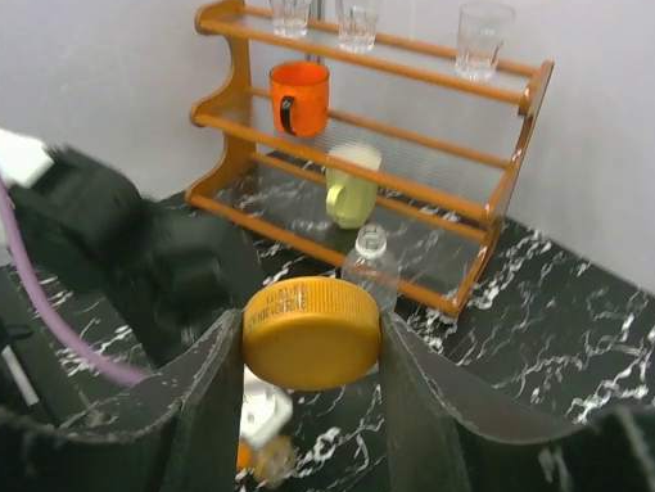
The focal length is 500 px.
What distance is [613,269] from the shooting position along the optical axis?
784mm

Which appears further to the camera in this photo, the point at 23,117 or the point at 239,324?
the point at 23,117

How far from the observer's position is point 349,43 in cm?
67.1

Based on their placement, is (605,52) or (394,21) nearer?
(605,52)

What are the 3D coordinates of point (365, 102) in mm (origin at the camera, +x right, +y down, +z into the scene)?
(76, -290, 1022)

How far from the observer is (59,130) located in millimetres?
778

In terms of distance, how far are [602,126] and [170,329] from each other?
639 mm

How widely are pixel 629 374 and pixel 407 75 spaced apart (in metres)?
0.473

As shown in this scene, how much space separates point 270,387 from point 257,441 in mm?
38

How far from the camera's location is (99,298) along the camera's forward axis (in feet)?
2.349

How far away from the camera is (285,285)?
0.129m

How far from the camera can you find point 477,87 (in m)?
0.584

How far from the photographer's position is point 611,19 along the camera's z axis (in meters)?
0.633

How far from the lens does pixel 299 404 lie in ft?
1.962

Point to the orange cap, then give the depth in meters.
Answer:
(311, 321), 0.123 meters

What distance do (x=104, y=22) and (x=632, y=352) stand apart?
882 mm

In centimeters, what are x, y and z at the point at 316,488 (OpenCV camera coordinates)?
(-1.2, 25.6, 52.3)

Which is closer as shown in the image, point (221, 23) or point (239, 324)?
point (239, 324)
